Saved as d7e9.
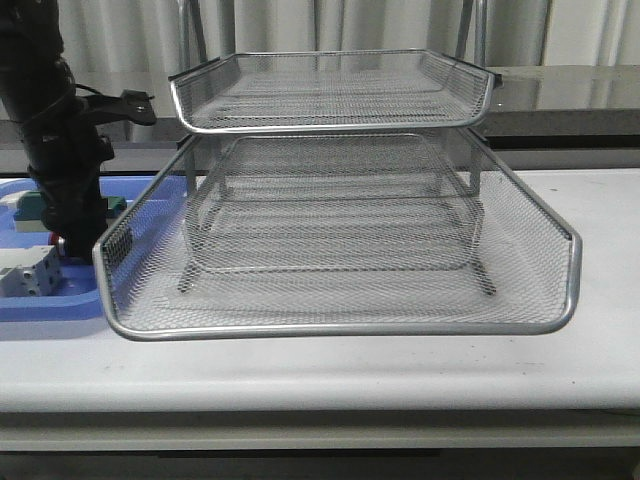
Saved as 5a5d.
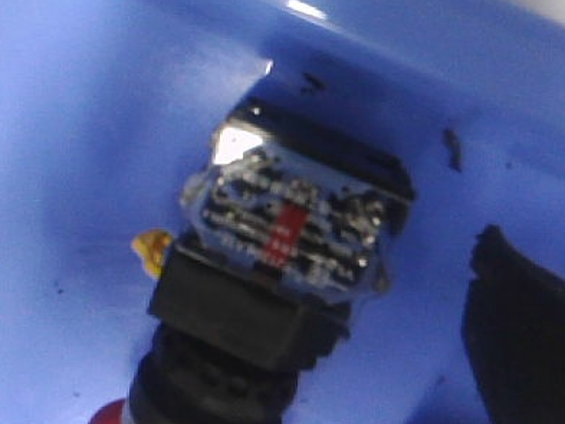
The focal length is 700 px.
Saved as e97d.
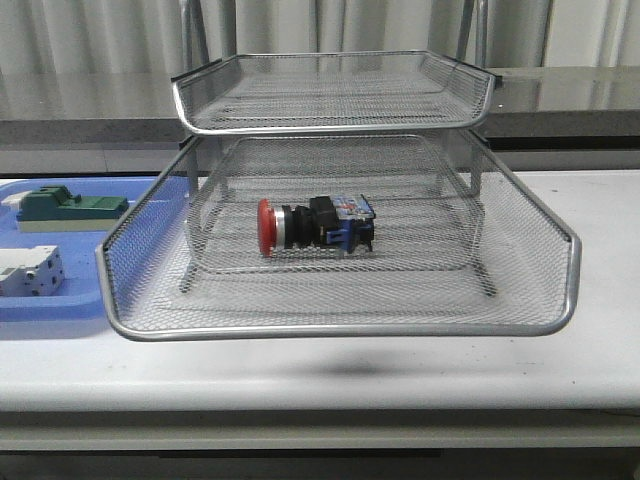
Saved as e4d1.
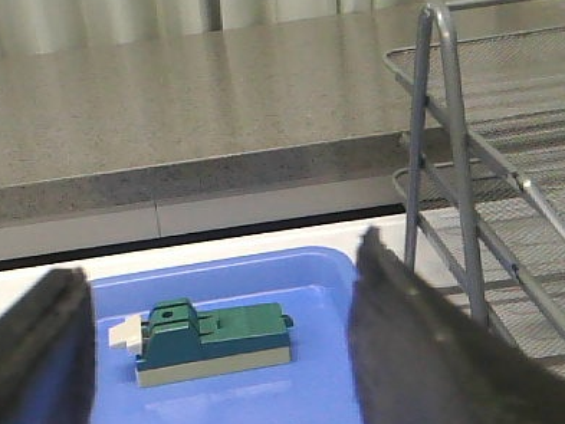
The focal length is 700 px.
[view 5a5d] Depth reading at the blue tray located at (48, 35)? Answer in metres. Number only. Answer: 0.14
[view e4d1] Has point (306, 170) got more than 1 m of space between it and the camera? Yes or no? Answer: no
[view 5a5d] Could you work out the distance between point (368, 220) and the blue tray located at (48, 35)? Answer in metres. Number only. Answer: 0.08
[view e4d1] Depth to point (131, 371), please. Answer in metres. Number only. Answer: 0.57
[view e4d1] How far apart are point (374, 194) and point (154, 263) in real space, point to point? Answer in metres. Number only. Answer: 0.24
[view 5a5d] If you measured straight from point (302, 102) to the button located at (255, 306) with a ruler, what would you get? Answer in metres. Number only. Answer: 0.04
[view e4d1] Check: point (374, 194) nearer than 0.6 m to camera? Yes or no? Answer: no
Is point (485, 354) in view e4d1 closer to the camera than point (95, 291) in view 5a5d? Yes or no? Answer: yes
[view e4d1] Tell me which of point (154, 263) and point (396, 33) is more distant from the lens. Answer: point (396, 33)
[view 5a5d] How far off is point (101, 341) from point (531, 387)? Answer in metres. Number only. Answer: 0.10
